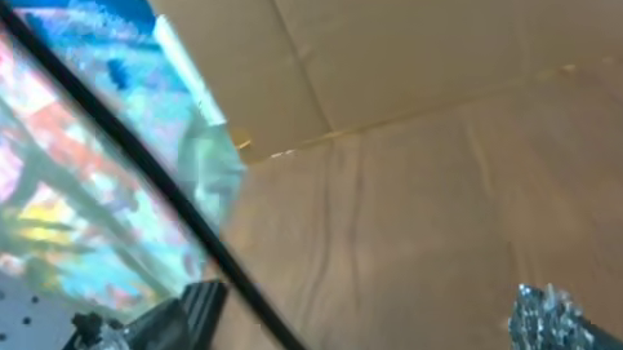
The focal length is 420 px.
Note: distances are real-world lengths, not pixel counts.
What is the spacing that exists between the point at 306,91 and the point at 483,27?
333mm

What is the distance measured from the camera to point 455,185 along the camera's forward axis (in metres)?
0.589

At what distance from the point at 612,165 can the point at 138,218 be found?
1012 mm

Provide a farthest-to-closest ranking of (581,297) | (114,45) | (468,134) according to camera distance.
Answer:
(114,45)
(468,134)
(581,297)

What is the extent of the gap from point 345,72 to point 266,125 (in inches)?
7.86

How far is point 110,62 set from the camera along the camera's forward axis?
2.792 feet

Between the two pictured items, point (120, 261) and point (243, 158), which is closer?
point (243, 158)

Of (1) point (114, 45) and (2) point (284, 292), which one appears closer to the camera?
(2) point (284, 292)

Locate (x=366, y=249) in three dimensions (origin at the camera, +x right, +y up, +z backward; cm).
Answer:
(7.5, -10.1, -55.8)

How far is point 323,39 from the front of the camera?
0.747 metres

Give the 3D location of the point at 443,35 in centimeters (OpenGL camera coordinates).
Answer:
(22.8, 24.0, -71.1)

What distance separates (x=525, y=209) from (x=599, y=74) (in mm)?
342

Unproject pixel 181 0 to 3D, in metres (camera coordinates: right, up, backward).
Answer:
(-0.225, 0.303, -0.749)

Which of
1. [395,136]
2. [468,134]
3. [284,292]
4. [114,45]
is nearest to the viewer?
[284,292]

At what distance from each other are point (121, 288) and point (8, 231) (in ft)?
1.004

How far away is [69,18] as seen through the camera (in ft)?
2.654

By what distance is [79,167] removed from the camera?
1.020 meters

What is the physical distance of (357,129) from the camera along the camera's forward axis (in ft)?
2.743

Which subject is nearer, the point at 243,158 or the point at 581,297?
the point at 581,297

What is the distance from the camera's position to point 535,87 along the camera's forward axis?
0.708 meters

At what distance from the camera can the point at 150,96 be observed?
0.883m

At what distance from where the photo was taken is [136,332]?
8.1 cm

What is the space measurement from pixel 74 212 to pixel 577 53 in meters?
1.140
